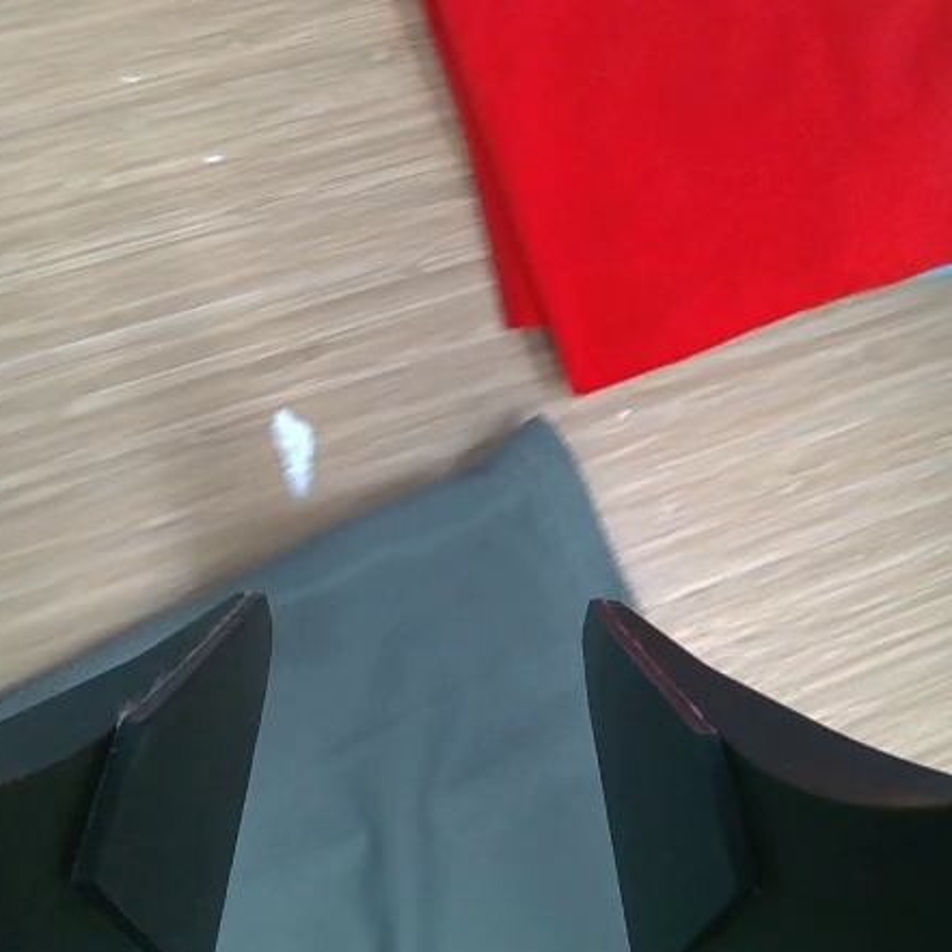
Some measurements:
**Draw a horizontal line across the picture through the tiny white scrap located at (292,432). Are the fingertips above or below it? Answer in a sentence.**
In the picture, the fingertips are below the tiny white scrap located at (292,432).

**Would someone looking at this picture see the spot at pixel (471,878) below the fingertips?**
Yes.

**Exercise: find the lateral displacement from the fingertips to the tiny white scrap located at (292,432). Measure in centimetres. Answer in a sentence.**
The arm's lateral step to align the jaws with the tiny white scrap located at (292,432) is 4.6 centimetres left.

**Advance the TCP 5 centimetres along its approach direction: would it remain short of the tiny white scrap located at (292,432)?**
Yes.

